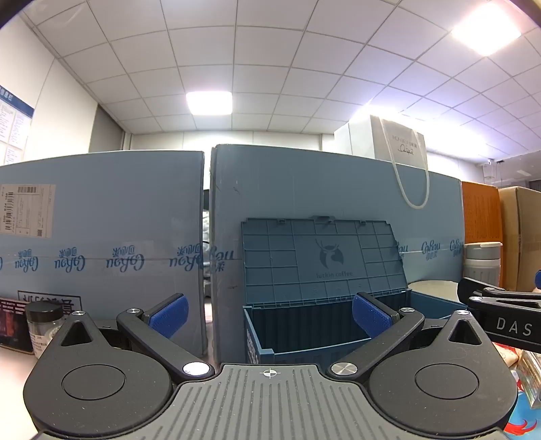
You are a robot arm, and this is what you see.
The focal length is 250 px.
Point [306, 131] sits 13.1 ft from the camera.
Between point [460, 89] and point [276, 205], the nearer to the camera turns out to be point [276, 205].
distance from point [276, 205] to point [306, 131] is roughly 13.5 ft
The estimated distance from point [268, 64] to point [312, 128] is 5.9 ft.
Measured from the camera, point [312, 128] is 12.6 ft away.
